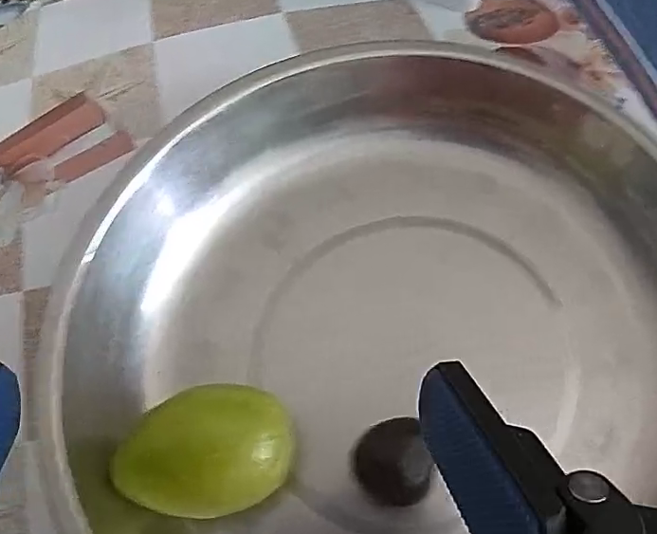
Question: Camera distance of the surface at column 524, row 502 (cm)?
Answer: 7.9 centimetres.

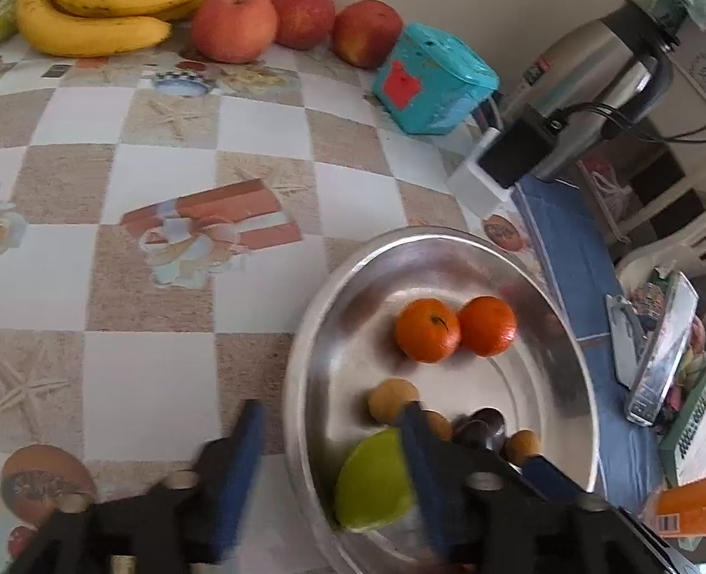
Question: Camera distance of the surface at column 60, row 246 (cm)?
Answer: 15.7 centimetres.

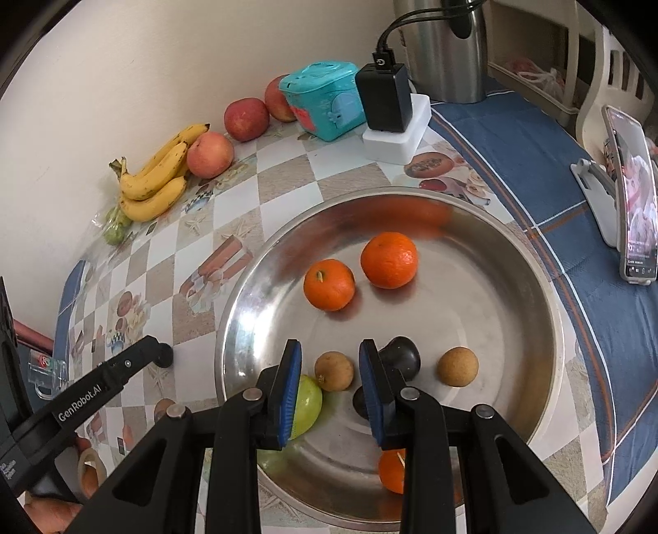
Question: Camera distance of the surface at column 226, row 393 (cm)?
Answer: 15.8 centimetres.

